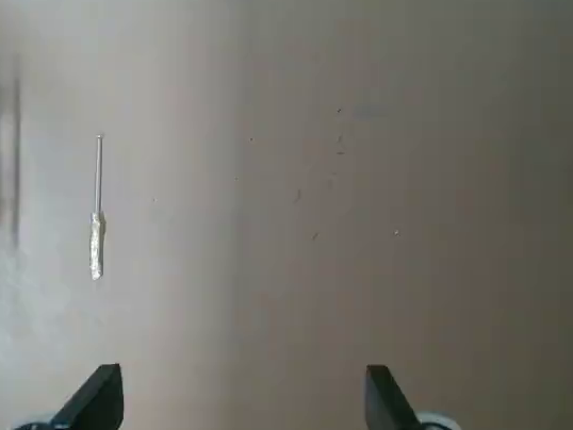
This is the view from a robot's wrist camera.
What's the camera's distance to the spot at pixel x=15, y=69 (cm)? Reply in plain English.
Close to 52.8 cm.
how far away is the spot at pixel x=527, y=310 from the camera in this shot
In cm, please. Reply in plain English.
Roughly 59.0 cm from the viewpoint.
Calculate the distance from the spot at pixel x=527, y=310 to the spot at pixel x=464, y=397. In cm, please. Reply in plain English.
Around 15.4 cm, point to point.
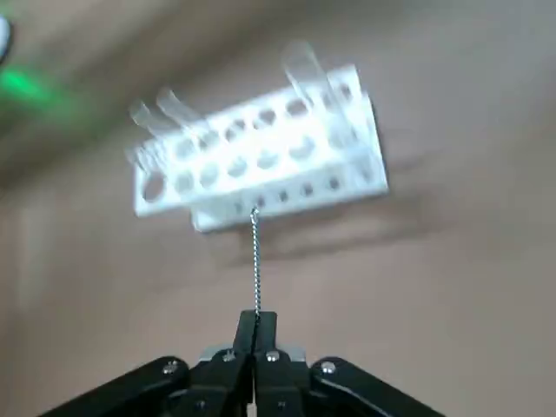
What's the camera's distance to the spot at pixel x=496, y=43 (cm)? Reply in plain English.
Close to 30.4 cm.
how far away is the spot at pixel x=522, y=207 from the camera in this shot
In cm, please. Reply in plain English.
Roughly 26.8 cm from the viewpoint.
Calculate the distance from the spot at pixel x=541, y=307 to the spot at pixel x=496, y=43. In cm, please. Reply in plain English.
Around 23.2 cm, point to point.
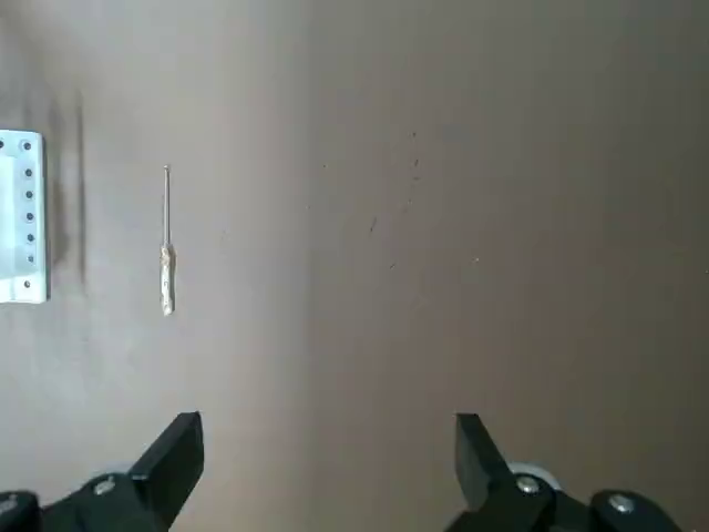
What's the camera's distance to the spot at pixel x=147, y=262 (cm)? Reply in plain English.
Close to 56.2 cm.
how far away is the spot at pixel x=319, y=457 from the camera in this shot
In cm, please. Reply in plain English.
Roughly 59.6 cm from the viewpoint.
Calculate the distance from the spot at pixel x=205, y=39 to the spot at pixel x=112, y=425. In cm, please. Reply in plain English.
Around 52.7 cm, point to point.
